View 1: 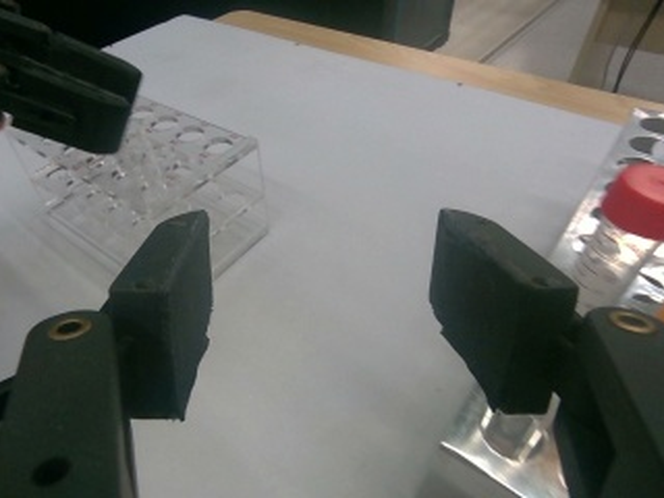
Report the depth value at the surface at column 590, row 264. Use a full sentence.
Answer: Measured from the camera, the surface at column 590, row 264 is 14.4 cm away.
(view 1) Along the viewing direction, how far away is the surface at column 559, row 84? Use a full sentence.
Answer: The range from the camera to the surface at column 559, row 84 is 49.6 cm.
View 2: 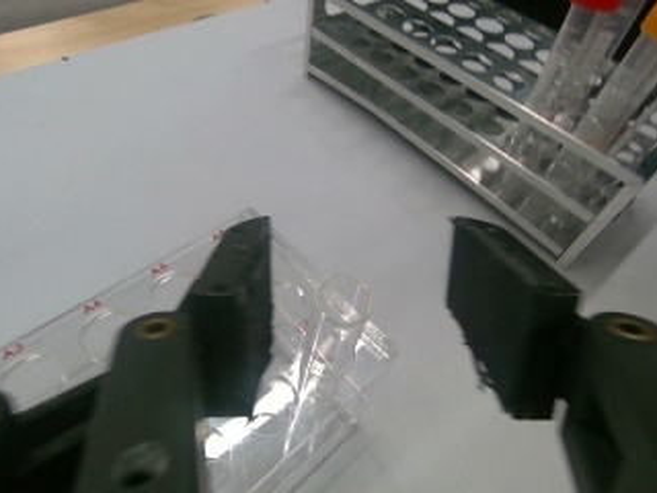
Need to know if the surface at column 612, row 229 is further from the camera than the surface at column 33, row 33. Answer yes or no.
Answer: no
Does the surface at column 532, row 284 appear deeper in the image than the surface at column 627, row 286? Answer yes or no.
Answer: no
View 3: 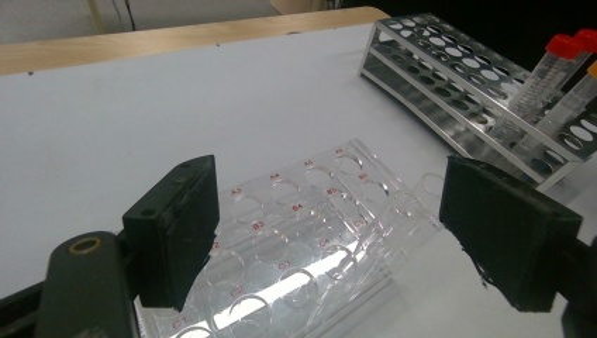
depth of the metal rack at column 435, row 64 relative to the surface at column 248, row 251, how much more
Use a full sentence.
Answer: The depth of the metal rack at column 435, row 64 exceeds that of the surface at column 248, row 251 by 16.5 cm.
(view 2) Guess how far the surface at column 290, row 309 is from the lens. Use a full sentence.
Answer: The range from the camera to the surface at column 290, row 309 is 15.0 cm.
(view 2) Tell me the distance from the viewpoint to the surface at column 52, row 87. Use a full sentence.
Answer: From where the picture was taken, the surface at column 52, row 87 is about 31.7 cm away.
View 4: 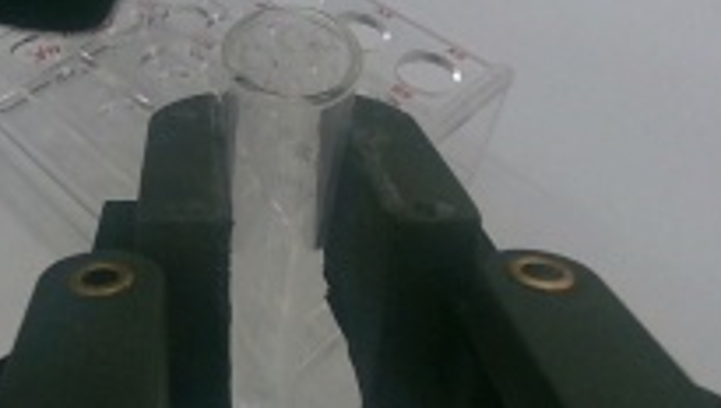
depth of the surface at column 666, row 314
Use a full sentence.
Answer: The surface at column 666, row 314 lies at roughly 25.9 cm from the camera.
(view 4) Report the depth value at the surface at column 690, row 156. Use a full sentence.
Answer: The surface at column 690, row 156 has a depth from the camera of 31.0 cm.
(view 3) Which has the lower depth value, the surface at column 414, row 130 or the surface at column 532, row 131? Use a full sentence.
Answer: Of the surface at column 414, row 130 and the surface at column 532, row 131, the shallower in depth is the surface at column 532, row 131.
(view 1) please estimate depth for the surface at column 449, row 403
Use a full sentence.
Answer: Along the camera's viewing axis, the surface at column 449, row 403 is 22.3 cm out.
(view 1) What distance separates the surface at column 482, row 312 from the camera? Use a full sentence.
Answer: The surface at column 482, row 312 appears at a camera distance of 8.9 cm.
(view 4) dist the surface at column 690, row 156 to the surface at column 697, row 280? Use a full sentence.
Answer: The vector from the surface at column 690, row 156 to the surface at column 697, row 280 has a length of 5.9 cm.
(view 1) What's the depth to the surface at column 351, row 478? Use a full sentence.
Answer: The depth at the surface at column 351, row 478 is 19.7 cm.
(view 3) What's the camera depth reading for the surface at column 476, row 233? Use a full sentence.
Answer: Looking through the camera, the surface at column 476, row 233 is about 8.1 cm away.
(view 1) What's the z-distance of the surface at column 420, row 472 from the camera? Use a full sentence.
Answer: The surface at column 420, row 472 has a depth from the camera of 20.0 cm.
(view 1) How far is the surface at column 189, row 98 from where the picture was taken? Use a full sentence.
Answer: The camera sees the surface at column 189, row 98 at a depth of 43.9 cm.
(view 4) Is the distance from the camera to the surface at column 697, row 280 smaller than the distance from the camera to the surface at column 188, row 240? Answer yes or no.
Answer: no
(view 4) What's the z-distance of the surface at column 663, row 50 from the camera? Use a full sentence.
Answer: The depth of the surface at column 663, row 50 is 35.3 cm.
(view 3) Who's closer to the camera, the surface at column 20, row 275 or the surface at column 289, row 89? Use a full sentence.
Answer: Out of the surface at column 20, row 275 and the surface at column 289, row 89, closest to the camera is the surface at column 20, row 275.
